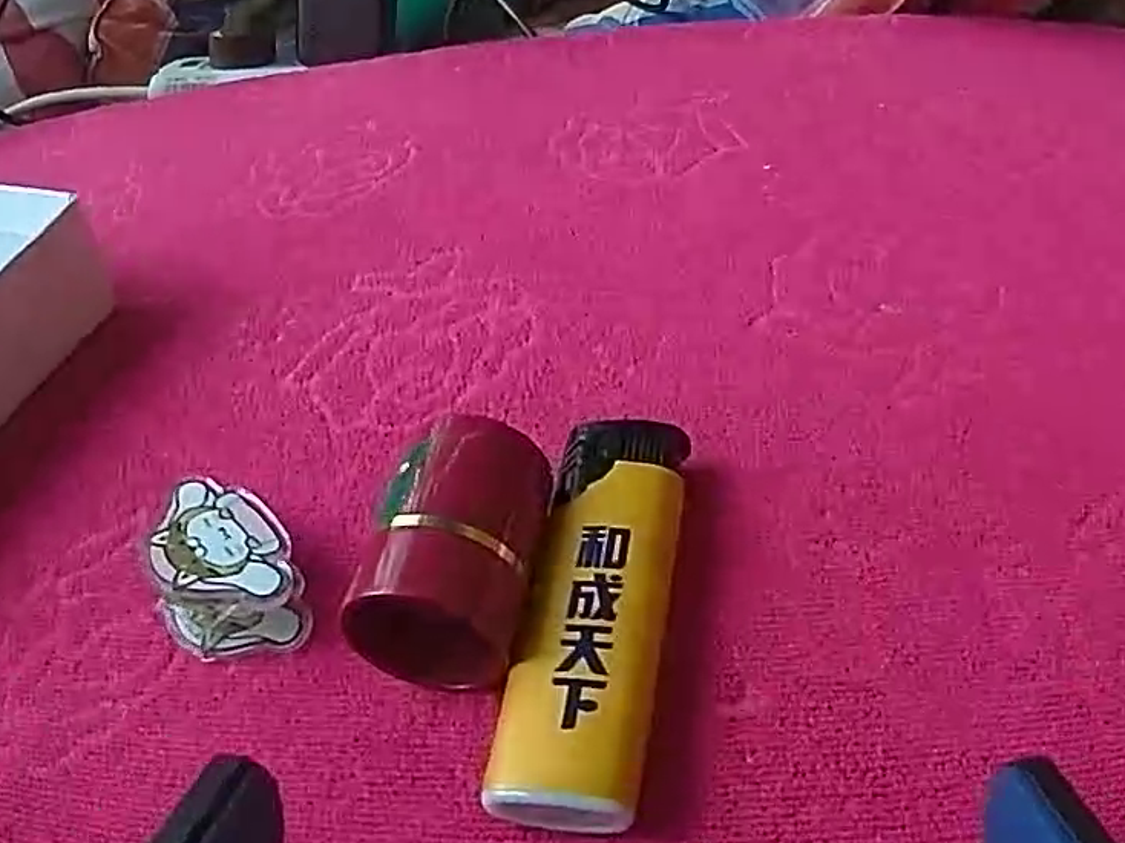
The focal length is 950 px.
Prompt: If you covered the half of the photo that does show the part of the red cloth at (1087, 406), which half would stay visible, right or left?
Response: left

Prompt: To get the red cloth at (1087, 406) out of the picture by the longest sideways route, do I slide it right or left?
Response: left

